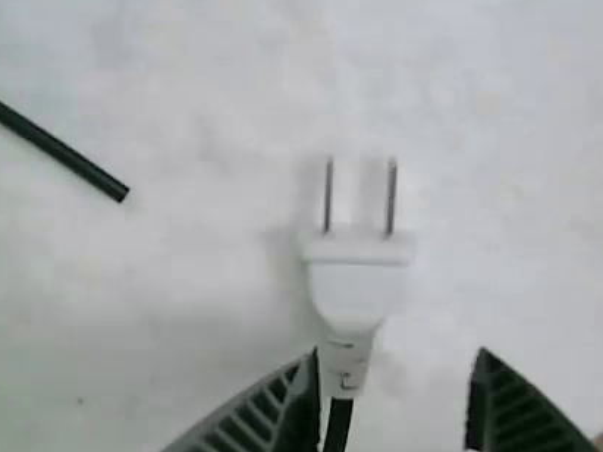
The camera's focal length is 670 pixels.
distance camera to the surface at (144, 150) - 141 mm
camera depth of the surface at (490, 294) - 154 mm
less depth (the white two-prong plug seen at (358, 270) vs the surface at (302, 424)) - the surface at (302, 424)
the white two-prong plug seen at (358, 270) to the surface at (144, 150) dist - 51 mm
